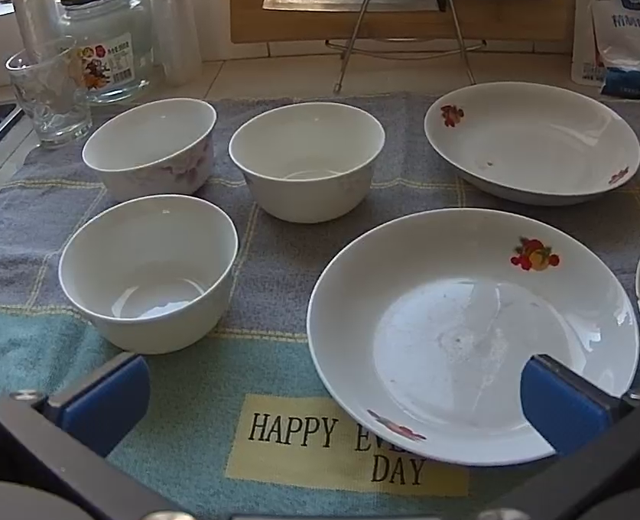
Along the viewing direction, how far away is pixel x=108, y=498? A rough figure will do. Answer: Pixel x=108, y=498 appears at a camera distance of 7 cm.
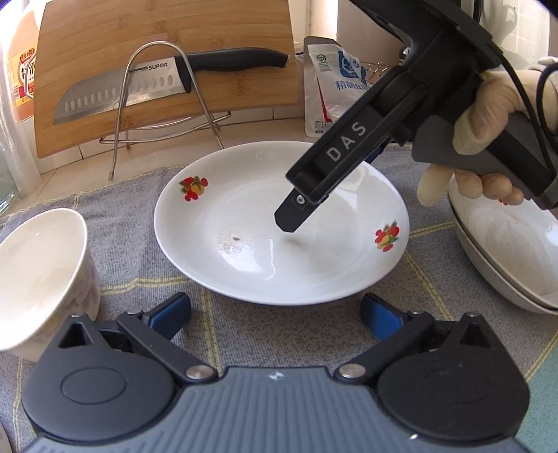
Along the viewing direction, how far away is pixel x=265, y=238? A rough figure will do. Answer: Pixel x=265, y=238 appears at a camera distance of 19 cm.
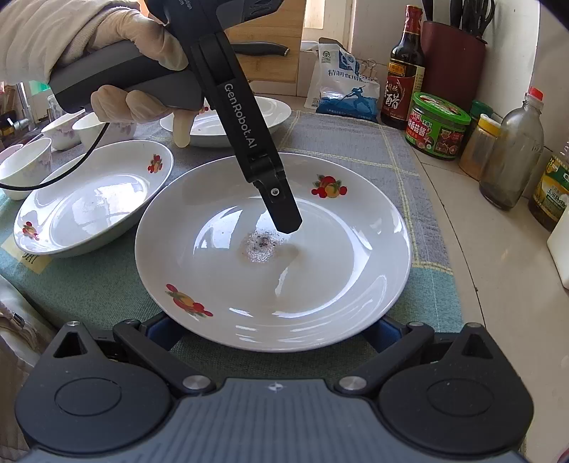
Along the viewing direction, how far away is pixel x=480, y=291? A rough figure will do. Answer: Pixel x=480, y=291 appears at a camera distance of 17 cm.
